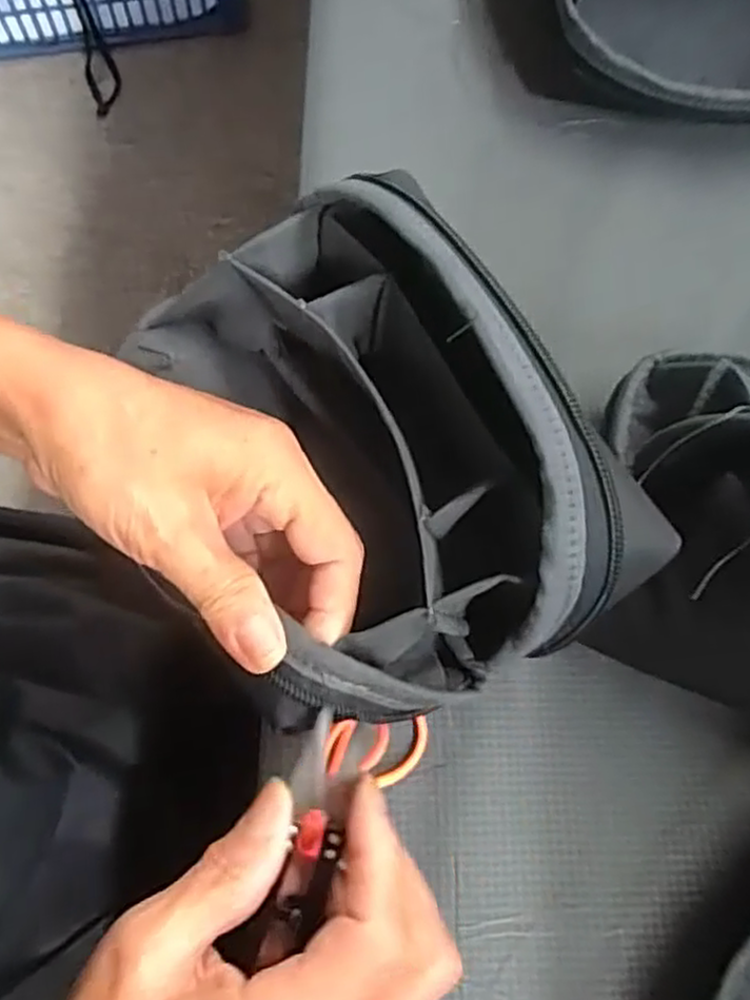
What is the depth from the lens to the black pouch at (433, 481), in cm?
23.8
